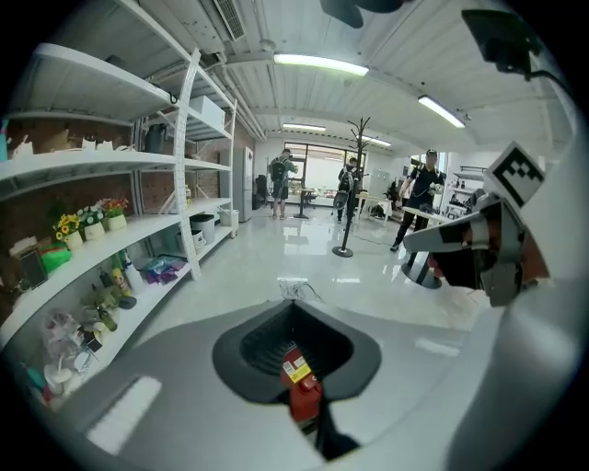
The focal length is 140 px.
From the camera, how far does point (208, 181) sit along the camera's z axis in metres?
2.08

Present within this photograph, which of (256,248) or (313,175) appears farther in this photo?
(313,175)

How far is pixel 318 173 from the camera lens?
492.2cm

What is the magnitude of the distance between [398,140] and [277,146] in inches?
156.20

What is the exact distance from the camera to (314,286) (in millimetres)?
1126

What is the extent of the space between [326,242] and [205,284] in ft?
5.36

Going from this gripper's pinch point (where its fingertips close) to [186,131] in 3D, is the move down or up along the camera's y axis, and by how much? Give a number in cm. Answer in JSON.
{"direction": "up", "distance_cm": 116.6}

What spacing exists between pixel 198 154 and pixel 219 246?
57.59 inches

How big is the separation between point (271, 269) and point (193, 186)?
1.61 m

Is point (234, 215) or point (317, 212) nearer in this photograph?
point (234, 215)

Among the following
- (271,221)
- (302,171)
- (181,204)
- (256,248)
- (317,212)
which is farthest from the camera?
(302,171)

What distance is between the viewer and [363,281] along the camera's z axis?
4.012ft

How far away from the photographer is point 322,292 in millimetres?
1067

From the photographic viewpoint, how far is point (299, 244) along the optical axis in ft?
6.30

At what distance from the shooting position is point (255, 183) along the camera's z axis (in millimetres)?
4738

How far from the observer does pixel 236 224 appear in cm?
199.8

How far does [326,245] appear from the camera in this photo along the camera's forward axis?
6.400ft

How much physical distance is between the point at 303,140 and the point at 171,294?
5.53m

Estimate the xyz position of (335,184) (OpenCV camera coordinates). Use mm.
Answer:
(1624, -2117, 5036)

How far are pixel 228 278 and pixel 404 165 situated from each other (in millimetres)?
6996

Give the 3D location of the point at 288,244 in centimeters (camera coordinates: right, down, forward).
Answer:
(-6.4, 6.8, 189.3)

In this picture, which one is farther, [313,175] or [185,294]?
[313,175]

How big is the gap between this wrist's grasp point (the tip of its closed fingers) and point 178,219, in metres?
1.08

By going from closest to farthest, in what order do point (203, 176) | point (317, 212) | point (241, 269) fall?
point (241, 269)
point (203, 176)
point (317, 212)

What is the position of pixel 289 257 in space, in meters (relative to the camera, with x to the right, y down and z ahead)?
(-0.043, 0.202, 1.562)

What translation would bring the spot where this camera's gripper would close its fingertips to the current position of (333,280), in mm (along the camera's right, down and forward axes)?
(362, 322, 1115)

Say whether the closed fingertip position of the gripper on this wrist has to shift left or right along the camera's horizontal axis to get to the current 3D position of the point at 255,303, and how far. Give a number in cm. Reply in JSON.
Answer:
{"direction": "left", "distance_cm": 27.2}
